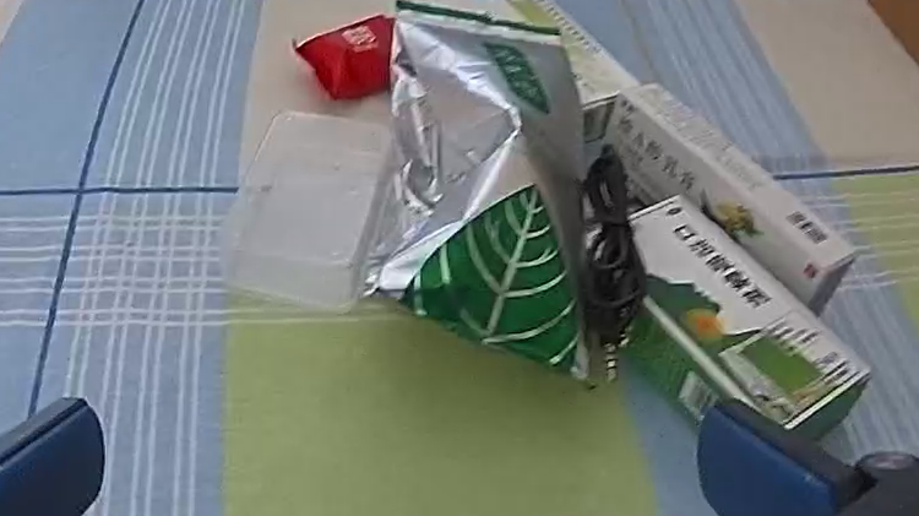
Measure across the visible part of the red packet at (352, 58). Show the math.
Real size ≈ 3.8 cm
Edges: (341, 26), (365, 97)
Apparent size = √((365 − 341)² + (97 − 26)²) = 75 px
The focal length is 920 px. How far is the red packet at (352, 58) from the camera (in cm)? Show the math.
Depth = focal length × real size ÷ apparent size = 920 × 3.8 ÷ 75 = 46.6 cm
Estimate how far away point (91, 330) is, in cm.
33.9
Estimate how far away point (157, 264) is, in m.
0.366
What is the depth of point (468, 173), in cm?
33.4
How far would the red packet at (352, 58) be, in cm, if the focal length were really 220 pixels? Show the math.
Depth = focal length × real size ÷ apparent size = 220 × 3.8 ÷ 75 = 11.1 cm
